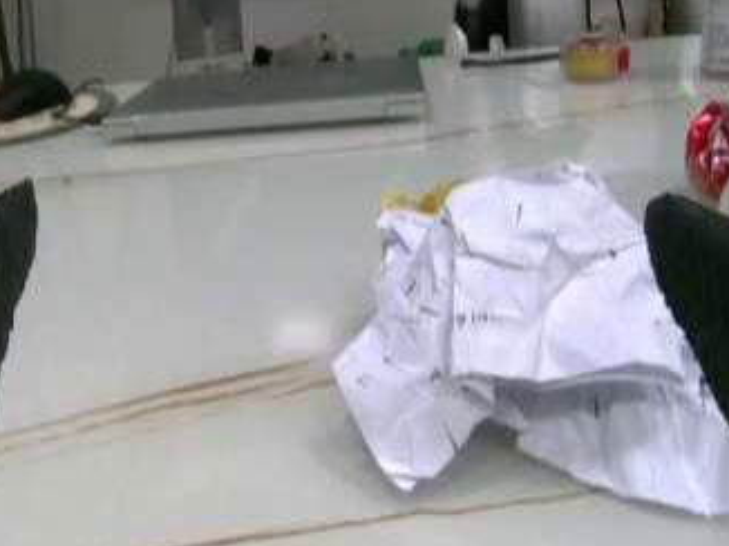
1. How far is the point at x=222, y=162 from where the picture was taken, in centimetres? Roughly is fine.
It's roughly 60 cm from the lens.
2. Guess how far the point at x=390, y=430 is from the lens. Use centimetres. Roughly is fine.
The point at x=390, y=430 sits about 27 cm away.
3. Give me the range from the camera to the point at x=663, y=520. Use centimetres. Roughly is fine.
The camera is 26 cm from the point at x=663, y=520.
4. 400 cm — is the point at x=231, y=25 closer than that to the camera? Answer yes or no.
yes
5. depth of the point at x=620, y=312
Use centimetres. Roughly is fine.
Around 27 cm.
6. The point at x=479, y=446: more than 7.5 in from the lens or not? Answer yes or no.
yes
